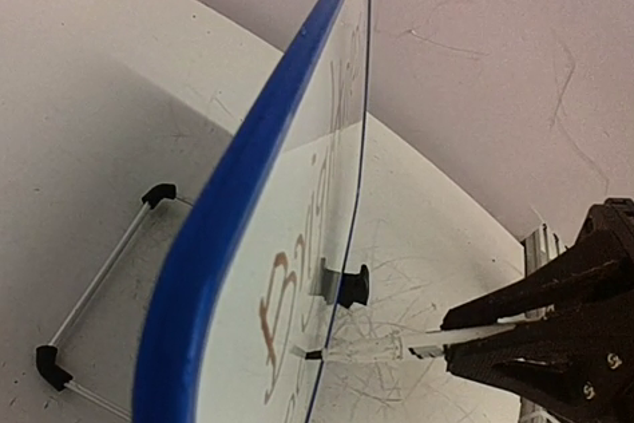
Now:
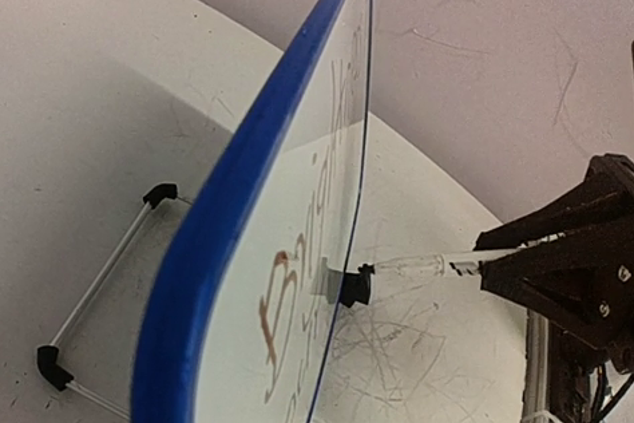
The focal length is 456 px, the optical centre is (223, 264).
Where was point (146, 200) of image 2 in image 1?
[145, 200]
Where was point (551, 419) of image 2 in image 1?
[549, 419]
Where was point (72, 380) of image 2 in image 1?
[71, 380]
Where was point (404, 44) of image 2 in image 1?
[402, 45]
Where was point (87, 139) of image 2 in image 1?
[86, 139]
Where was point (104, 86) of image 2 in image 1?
[103, 86]
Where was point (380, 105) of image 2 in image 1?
[378, 105]
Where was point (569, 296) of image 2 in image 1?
moved
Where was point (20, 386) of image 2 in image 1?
[19, 386]
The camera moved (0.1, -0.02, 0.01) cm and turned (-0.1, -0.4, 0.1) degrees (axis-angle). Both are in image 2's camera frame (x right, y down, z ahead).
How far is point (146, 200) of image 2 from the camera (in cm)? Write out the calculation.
Same point in image 1: (145, 200)
Lens distortion: small
Without the rotation = (145, 200) rotated by (0.1, 0.4, -0.1) degrees = (148, 199)
Shift in x = 148 - 146 = 2 px, too small to triangulate
Depth by eye: about 31.3 cm
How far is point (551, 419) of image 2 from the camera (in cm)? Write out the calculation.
Same point in image 1: (549, 419)
Lens distortion: too large to triangulate
Depth by eye: about 33.7 cm
